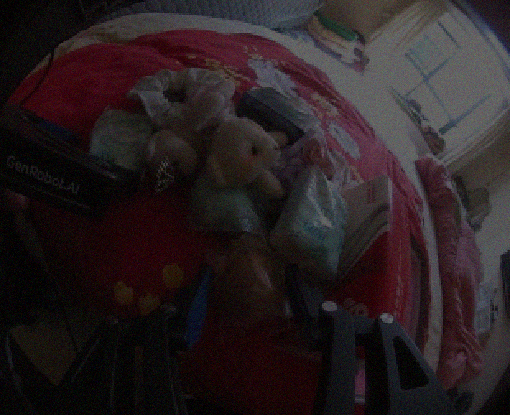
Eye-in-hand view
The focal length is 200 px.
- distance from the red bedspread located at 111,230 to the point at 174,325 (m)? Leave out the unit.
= 0.090
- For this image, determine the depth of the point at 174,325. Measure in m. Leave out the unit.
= 0.069
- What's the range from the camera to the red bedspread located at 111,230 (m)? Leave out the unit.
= 0.115
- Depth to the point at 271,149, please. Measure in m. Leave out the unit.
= 0.134
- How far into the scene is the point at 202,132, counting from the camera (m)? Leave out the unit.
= 0.137
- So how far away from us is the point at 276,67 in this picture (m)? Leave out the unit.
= 0.389
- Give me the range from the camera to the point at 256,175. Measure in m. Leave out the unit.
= 0.136
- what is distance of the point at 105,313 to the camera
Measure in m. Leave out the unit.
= 0.103
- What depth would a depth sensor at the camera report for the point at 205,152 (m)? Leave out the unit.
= 0.138
